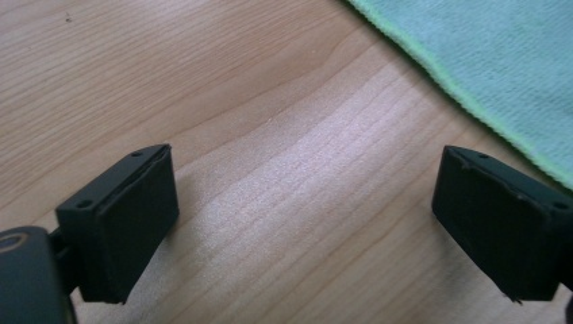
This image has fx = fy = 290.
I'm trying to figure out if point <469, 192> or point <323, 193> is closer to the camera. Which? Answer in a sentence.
Point <469, 192> is closer.

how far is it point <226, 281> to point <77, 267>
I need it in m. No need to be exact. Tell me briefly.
Roughly 0.04 metres.

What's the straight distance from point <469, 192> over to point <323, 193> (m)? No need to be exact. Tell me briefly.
Around 0.04 metres.

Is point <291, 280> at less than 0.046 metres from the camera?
nope

